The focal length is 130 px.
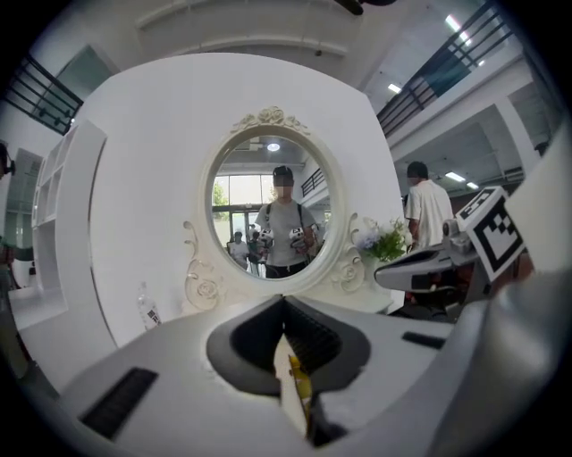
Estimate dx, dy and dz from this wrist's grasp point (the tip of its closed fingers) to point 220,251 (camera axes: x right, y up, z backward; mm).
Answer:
(-209, -19, -291)

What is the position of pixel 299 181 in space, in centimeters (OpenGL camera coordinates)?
(6.0, 18.0, -50.1)

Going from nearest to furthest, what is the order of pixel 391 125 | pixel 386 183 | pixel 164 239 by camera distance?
1. pixel 164 239
2. pixel 386 183
3. pixel 391 125

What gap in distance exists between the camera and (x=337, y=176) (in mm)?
493

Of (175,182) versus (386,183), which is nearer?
(175,182)

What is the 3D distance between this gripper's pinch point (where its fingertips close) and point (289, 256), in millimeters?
372

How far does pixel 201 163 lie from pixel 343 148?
0.572 meters

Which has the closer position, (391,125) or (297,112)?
(297,112)

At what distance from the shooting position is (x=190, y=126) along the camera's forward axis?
41.7cm

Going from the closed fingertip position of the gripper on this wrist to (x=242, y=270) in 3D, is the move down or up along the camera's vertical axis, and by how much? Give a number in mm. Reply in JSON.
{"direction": "down", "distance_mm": 90}

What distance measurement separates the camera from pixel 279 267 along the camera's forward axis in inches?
18.48

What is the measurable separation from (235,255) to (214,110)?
612 mm

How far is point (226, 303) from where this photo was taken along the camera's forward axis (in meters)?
0.399

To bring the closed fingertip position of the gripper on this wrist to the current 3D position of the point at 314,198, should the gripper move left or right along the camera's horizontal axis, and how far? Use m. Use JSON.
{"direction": "right", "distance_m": 0.106}

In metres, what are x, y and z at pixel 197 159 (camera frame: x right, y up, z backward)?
(-0.311, 0.248, -0.404)

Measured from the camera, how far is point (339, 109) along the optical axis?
0.541 m

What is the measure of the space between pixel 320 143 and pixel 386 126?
3.406 m

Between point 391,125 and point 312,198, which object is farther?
point 391,125

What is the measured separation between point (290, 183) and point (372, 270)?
48.6cm

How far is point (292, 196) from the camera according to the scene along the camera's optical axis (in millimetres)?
496

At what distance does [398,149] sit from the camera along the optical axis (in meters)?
2.022

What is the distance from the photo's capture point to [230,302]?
40.2 cm

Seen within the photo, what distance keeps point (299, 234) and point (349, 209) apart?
0.694ft

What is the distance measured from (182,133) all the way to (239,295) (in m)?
0.675

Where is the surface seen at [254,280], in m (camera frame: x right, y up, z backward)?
(-0.097, -0.170, -0.418)

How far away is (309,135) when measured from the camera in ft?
1.532

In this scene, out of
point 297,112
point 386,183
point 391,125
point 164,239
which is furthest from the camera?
point 391,125
